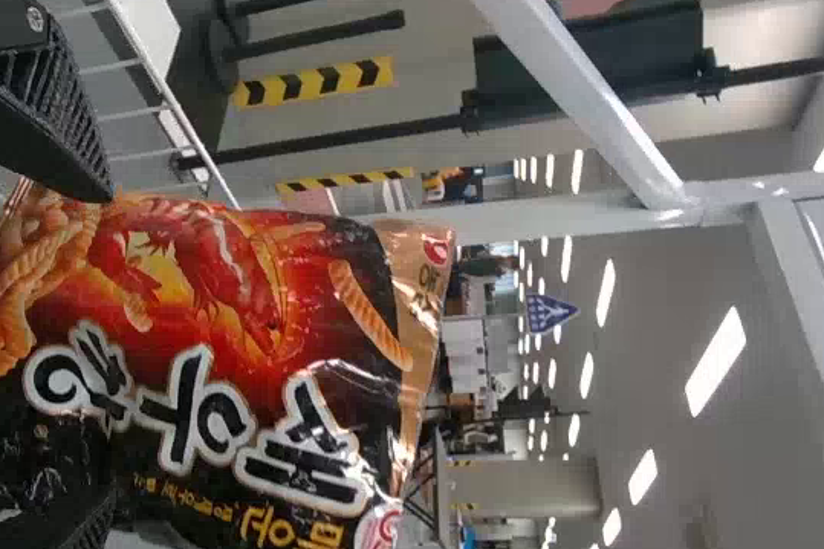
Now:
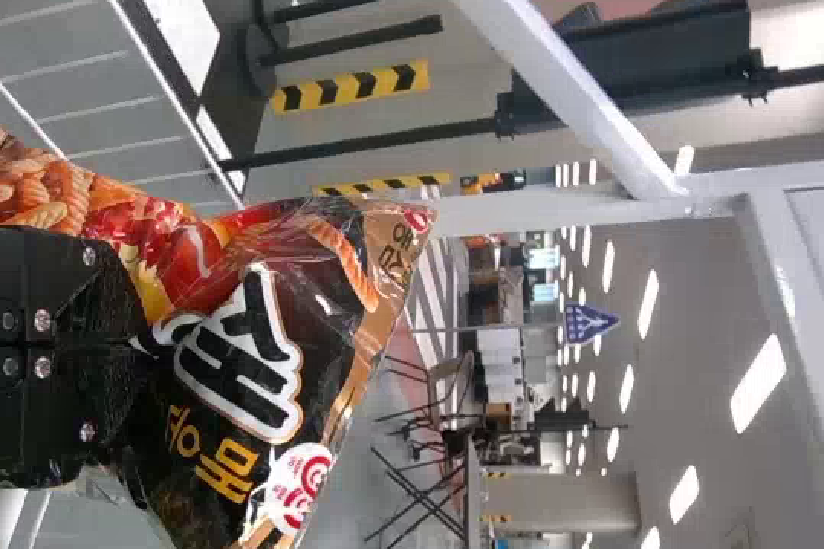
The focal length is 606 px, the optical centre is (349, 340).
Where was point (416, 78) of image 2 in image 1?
[380, 74]
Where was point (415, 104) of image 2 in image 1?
[379, 100]
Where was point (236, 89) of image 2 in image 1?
[198, 84]
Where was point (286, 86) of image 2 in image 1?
[249, 81]
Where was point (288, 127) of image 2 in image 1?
[252, 122]
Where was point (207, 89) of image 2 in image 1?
[169, 84]
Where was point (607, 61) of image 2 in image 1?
hidden
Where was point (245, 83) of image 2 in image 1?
[208, 78]
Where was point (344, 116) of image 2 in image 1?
[309, 112]
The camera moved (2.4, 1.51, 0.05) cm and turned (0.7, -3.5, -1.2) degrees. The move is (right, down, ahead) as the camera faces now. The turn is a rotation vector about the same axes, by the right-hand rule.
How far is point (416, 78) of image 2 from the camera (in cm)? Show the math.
In image 1: (380, 74)
Lens distortion: small
With the camera's turn undone = (380, 74) rotated by (-0.7, 3.5, 1.2) degrees = (423, 83)
Disparity in x = 423 − 416 = 7 px, too small to triangulate
Depth by eye ≈ 286.6 cm
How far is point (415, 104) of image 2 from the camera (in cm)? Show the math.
In image 1: (379, 100)
Lens distortion: small
With the camera's turn undone = (379, 100) rotated by (-0.7, 3.5, 1.2) degrees = (421, 108)
Disparity in x = 421 − 415 = 6 px, too small to triangulate
Depth by eye ≈ 307.9 cm
